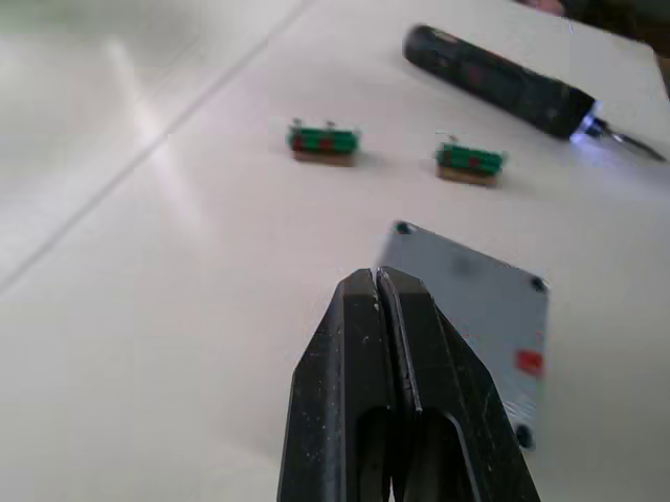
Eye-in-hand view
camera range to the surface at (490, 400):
6.2 centimetres
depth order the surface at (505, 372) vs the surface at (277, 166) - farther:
the surface at (277, 166)
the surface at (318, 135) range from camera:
27.8 centimetres
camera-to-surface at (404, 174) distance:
29.1 centimetres
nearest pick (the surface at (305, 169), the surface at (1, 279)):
the surface at (1, 279)
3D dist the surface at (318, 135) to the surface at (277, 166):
3.5 centimetres
